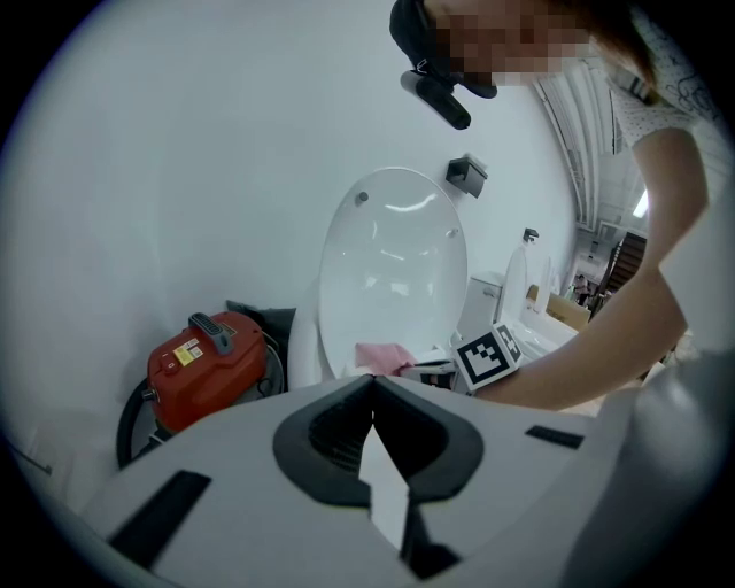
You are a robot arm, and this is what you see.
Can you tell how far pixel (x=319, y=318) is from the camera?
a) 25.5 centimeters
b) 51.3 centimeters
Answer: a
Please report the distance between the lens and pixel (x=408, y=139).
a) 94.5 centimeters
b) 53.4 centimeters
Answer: b
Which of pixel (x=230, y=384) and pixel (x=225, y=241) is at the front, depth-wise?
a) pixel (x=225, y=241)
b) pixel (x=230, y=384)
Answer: b
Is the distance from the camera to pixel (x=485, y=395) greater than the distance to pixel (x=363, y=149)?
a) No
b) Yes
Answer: a
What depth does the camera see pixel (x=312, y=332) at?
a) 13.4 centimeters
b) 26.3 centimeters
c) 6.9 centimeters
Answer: b
